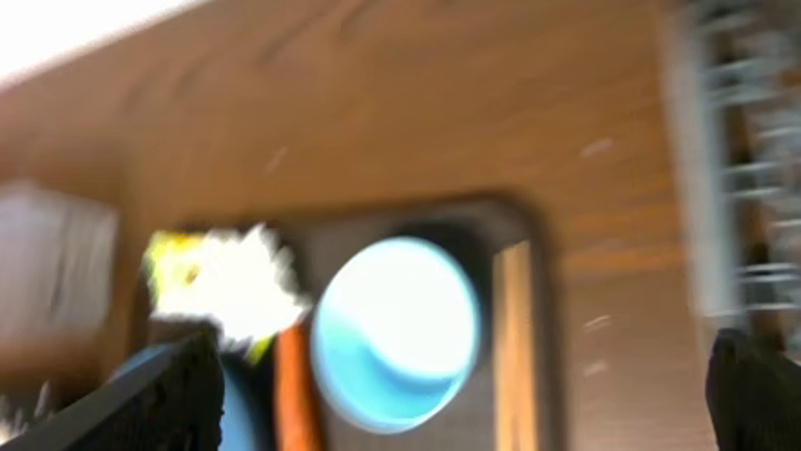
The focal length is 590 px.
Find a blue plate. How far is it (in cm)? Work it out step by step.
Location: (397, 314)
Edges: (335, 275), (454, 394)
Apparent span = √((454 - 335)² + (394 - 275)²) = 168 px
Actual span ≈ 11.8 cm
Distance from the camera = focal length · actual span / apparent span = 590 · 11.8 / 168 = 41.4 cm
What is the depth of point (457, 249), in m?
0.44
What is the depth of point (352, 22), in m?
0.54
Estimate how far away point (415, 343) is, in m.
0.42
